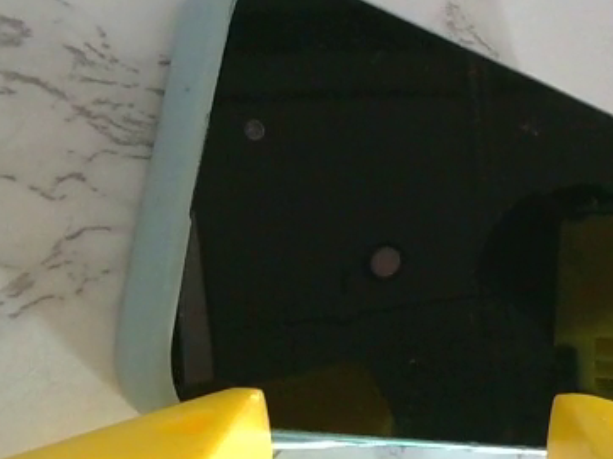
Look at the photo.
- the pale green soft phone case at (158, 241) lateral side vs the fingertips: left
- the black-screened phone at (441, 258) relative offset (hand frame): right 0.5 centimeters, up 0.6 centimeters and forward 3.6 centimeters
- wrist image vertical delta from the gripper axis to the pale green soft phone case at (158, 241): up 2.5 centimeters
